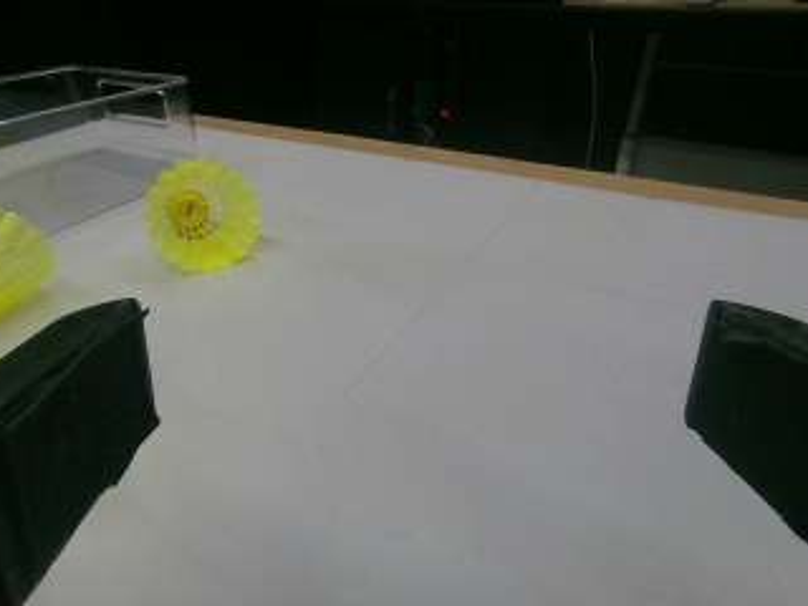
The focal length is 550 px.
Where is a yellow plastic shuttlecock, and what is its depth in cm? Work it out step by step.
Pixel: (205, 215)
Edge pixels: (202, 157), (202, 271)
Apparent span = 271 - 157 = 114 px
Real span ≈ 6.4 cm
Depth = focal length × real span / apparent span = 550 × 6.4 / 114 = 30.9 cm
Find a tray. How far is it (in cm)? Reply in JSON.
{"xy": [51, 142], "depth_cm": 33.9}
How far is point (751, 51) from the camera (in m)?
1.29
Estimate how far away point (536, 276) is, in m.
0.31
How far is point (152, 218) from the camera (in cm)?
30.2
